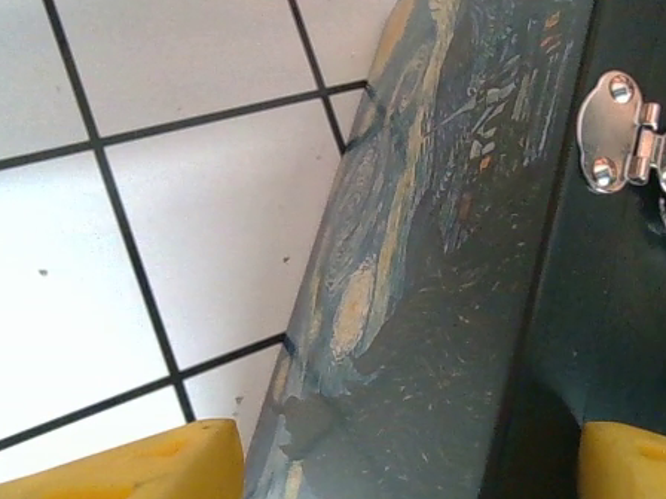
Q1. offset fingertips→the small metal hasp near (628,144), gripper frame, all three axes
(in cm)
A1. Travel 3.9 cm right, 4.0 cm up and 3.3 cm forward.

